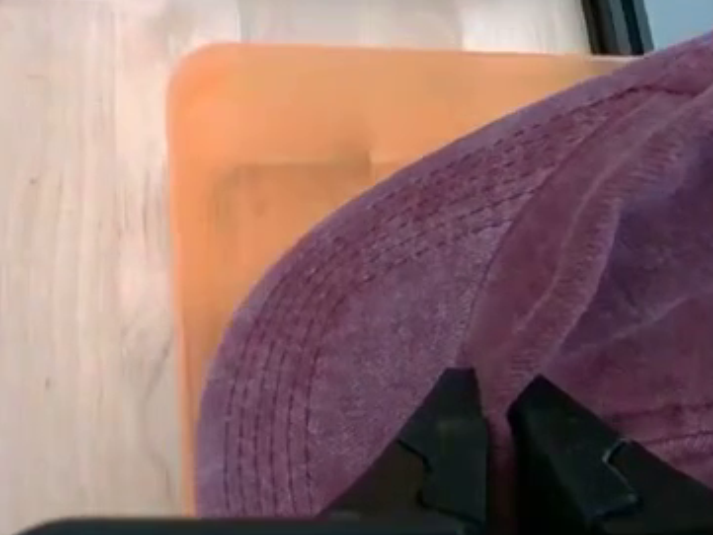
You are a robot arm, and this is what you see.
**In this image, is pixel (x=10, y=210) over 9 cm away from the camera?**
Yes

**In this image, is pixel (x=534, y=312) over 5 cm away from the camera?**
Yes

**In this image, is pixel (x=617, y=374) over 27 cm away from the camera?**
No

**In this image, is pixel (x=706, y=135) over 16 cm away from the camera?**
No

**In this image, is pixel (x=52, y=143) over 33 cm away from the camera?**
No

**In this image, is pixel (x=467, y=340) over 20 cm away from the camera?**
No

